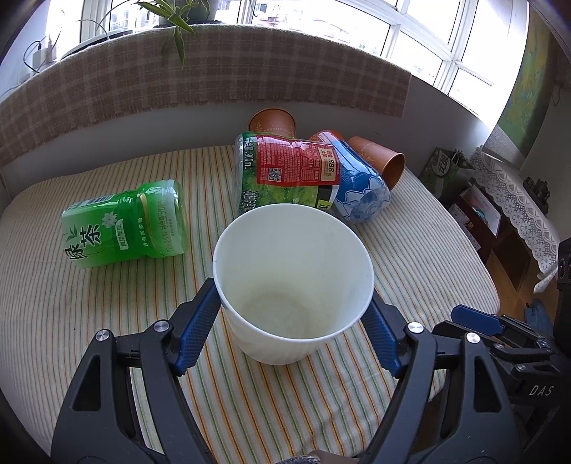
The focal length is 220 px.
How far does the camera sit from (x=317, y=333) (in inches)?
5.45

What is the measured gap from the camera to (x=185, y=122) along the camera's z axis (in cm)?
30.0

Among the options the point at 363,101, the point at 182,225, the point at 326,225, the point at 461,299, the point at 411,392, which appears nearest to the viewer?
the point at 411,392

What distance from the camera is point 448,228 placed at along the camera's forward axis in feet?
0.97

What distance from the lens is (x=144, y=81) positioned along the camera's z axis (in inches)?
8.61

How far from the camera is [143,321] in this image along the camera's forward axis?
0.14m

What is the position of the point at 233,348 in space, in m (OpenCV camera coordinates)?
(-0.039, 0.092, 0.144)

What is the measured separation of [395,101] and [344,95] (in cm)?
13.8

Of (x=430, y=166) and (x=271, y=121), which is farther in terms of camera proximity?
(x=430, y=166)

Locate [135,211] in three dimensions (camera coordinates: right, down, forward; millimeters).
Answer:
(-111, -11, 134)

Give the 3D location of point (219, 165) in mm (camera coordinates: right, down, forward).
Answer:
(-92, -83, 283)

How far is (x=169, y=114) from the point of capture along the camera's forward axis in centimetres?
27.9

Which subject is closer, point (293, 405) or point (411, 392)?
point (411, 392)

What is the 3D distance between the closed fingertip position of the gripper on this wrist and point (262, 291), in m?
0.03

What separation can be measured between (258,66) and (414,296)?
0.38 metres

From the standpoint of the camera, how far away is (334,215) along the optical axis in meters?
0.26

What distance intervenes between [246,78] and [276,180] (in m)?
0.22

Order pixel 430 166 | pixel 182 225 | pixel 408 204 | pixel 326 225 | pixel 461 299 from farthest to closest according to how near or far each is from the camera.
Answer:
pixel 430 166 → pixel 408 204 → pixel 461 299 → pixel 182 225 → pixel 326 225

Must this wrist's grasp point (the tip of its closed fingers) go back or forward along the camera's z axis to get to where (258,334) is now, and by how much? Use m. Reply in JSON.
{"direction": "back", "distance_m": 0.056}

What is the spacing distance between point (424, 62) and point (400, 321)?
1888 mm

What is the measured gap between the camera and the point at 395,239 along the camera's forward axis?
10.00 inches

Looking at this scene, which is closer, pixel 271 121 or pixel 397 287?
pixel 397 287

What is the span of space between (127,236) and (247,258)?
0.10 metres

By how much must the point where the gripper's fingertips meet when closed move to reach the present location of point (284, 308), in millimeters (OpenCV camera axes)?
(-1, 27, 26)

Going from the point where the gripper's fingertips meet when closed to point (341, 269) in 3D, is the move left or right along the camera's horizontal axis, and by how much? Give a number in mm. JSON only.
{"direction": "right", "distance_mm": 32}

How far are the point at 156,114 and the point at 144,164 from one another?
0.288 feet

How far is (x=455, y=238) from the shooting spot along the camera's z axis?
11.19 inches
